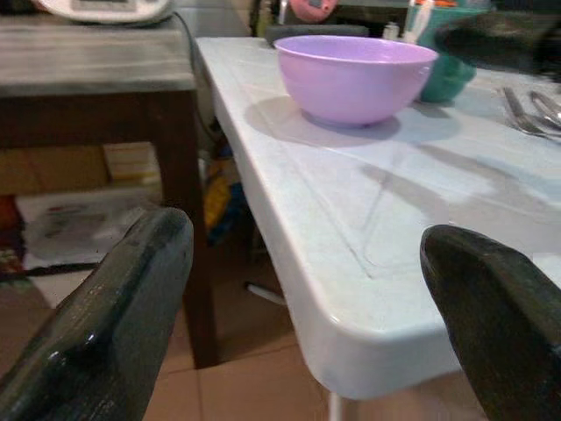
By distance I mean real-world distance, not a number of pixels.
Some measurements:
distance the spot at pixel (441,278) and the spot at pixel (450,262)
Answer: 0.6 cm
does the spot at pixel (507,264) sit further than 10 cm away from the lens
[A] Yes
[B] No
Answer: B
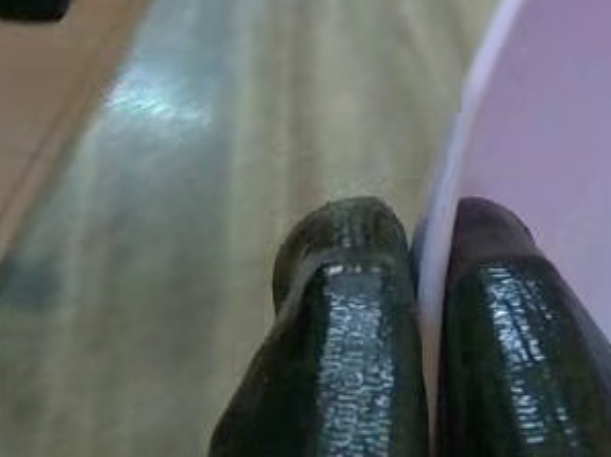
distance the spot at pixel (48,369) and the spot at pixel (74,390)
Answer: 0.8 cm
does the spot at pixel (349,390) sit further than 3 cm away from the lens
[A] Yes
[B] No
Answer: A
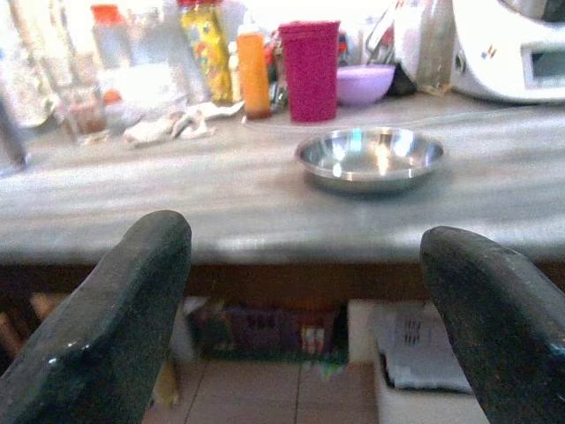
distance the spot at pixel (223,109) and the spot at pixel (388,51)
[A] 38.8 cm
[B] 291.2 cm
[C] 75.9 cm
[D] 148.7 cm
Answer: A
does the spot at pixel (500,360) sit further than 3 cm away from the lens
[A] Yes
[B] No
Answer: A
